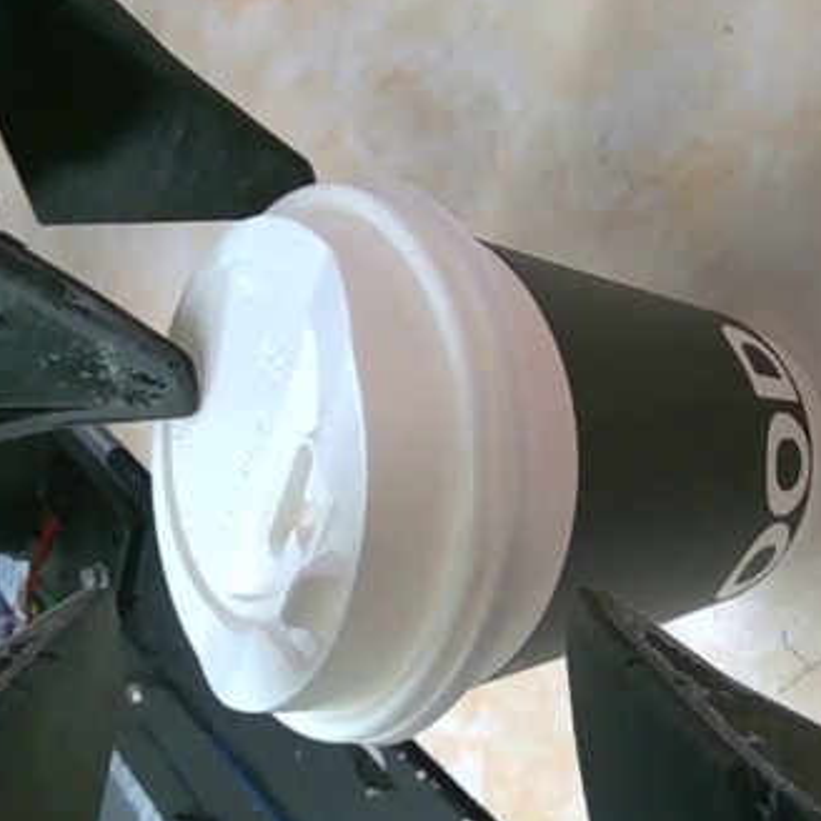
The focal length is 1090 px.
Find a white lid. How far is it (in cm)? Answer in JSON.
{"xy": [369, 464], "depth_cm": 14.5}
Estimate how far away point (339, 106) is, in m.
0.354
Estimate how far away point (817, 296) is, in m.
0.226
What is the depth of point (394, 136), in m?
0.332
